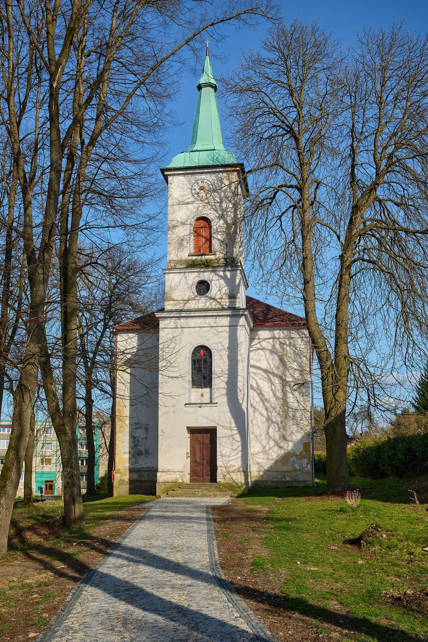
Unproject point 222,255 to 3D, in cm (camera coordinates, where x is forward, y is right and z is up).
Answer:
(2314, 36, 269)

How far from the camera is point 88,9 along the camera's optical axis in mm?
12078

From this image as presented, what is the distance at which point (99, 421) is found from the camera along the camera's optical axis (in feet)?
103

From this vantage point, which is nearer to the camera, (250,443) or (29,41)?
(29,41)

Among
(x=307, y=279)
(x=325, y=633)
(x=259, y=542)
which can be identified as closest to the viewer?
(x=325, y=633)

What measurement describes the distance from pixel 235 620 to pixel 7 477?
5631 mm

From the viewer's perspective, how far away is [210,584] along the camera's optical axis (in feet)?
27.9

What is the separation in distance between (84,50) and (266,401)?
1579cm

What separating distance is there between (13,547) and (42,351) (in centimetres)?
431

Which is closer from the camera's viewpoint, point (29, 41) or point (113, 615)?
point (113, 615)

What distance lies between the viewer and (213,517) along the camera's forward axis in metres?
14.6

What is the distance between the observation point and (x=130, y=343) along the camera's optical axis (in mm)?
25109

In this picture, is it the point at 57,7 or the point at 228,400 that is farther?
the point at 228,400

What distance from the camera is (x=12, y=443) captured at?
1077cm

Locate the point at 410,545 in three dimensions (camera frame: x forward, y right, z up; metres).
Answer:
(10.01, 3.48, -3.97)

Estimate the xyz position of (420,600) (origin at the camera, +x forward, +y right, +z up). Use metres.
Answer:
(7.43, 2.72, -3.66)

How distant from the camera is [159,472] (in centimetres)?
2173

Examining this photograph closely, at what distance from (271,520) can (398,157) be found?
11882 millimetres

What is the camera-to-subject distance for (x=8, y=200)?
14.2 m

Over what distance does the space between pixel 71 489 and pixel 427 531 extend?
7685mm

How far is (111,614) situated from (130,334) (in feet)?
59.9

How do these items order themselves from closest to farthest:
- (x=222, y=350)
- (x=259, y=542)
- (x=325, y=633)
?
(x=325, y=633), (x=259, y=542), (x=222, y=350)

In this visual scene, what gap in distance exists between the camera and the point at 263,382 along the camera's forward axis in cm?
2466
